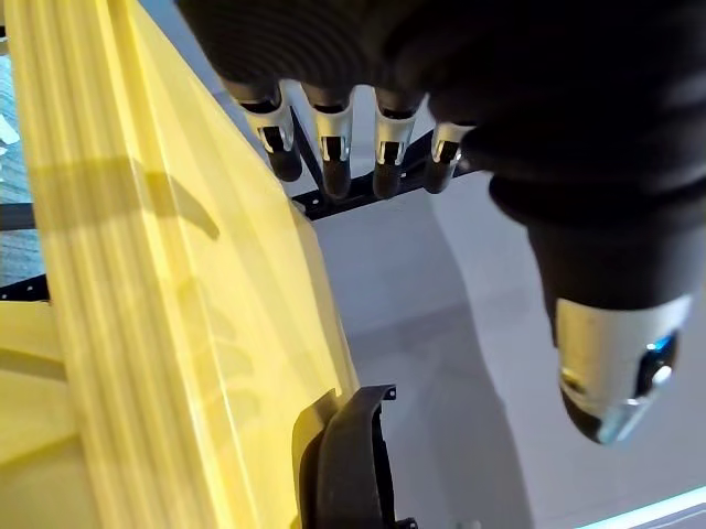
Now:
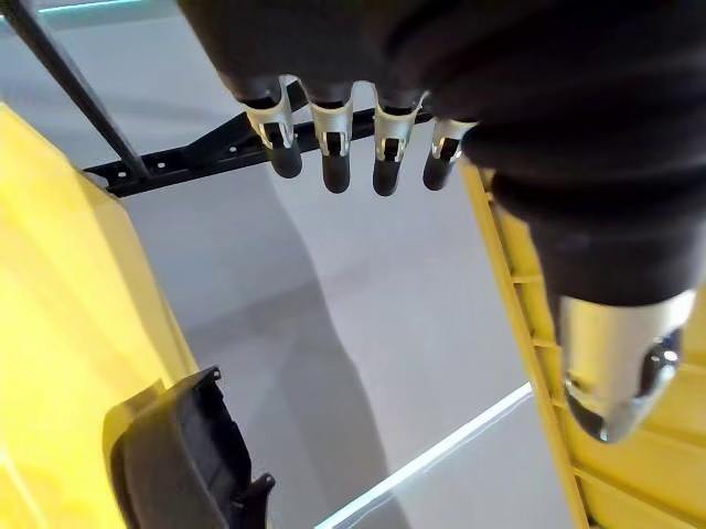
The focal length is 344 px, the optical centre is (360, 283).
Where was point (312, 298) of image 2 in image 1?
[462, 322]
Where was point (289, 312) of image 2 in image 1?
[437, 333]
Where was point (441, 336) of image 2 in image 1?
hidden
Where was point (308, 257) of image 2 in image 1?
[461, 280]
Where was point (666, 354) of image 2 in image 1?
on the gripper
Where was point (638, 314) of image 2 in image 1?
on the gripper
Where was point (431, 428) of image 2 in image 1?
[596, 496]
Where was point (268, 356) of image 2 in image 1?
[413, 373]
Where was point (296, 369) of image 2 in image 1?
[439, 391]
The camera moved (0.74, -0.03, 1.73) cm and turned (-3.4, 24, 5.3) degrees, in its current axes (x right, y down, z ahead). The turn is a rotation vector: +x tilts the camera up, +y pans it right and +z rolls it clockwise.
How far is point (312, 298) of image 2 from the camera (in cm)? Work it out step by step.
Same point in image 1: (462, 322)
Lens distortion: small
Without the rotation = (462, 322) rotated by (3.4, -24, -5.3) degrees = (317, 298)
Disparity in x = 317 − 312 = 5 px, too small to triangulate
Depth by eye ≈ 77.7 cm
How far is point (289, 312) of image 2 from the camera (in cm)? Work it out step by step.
Same point in image 1: (437, 333)
Lens distortion: small
Without the rotation = (437, 333) rotated by (3.4, -24, -5.3) degrees = (294, 311)
Disparity in x = 294 − 289 = 5 px, too small to triangulate
Depth by eye ≈ 75.9 cm
